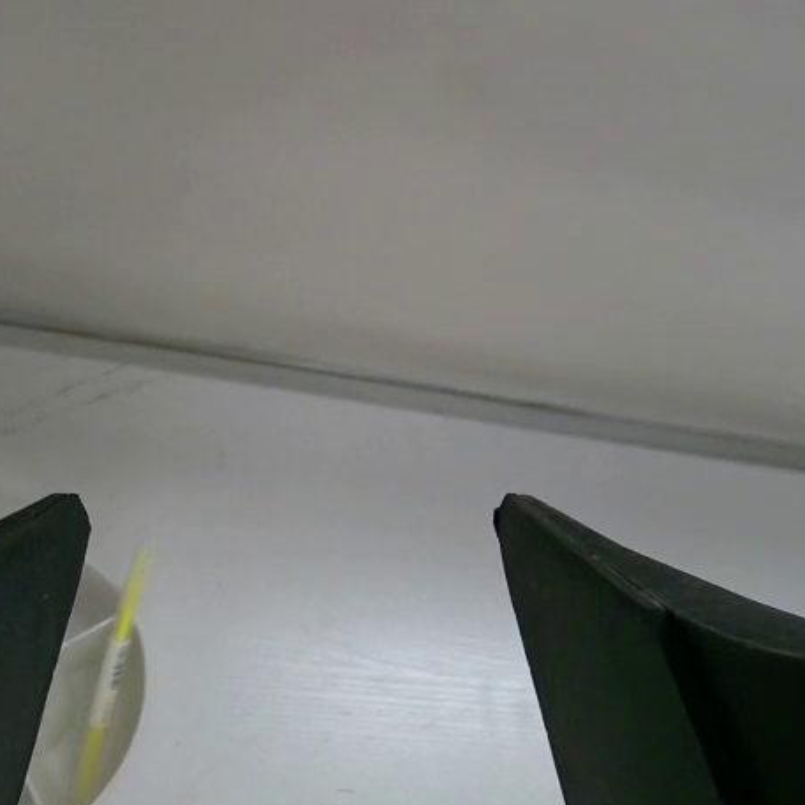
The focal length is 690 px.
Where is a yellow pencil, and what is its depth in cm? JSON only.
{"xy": [111, 670], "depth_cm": 32.9}
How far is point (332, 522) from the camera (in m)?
0.486
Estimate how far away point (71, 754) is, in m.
0.336
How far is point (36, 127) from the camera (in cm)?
36.5
